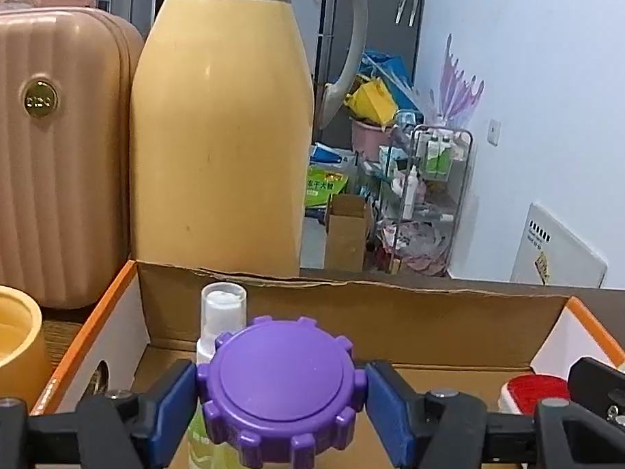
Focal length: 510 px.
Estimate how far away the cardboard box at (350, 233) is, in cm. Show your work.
True size ≈ 16.9 cm
Edges: (326, 230), (367, 235)
Apparent size = √((367 − 326)² + (235 − 230)²) = 41 px
Depth = focal length × true size / apparent size = 510 × 16.9 / 41 = 210.2 cm
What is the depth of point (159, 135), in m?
0.332
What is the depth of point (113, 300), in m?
0.293
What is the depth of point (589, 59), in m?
1.083
